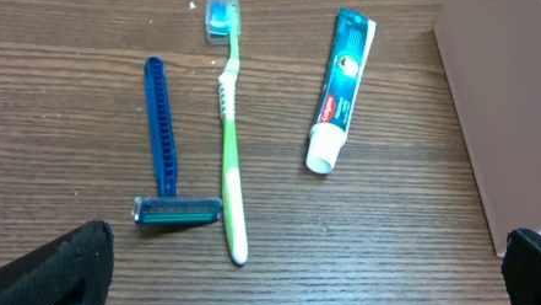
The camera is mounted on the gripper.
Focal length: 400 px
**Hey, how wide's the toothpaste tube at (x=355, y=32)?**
Probably around 0.021 meters.

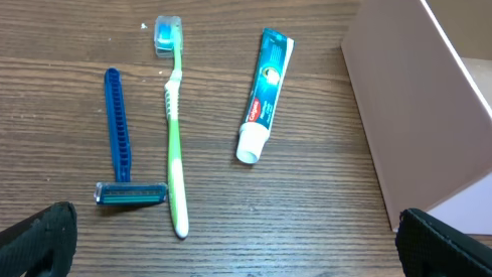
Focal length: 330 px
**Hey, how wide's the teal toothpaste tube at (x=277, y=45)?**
Probably around 0.020 meters.

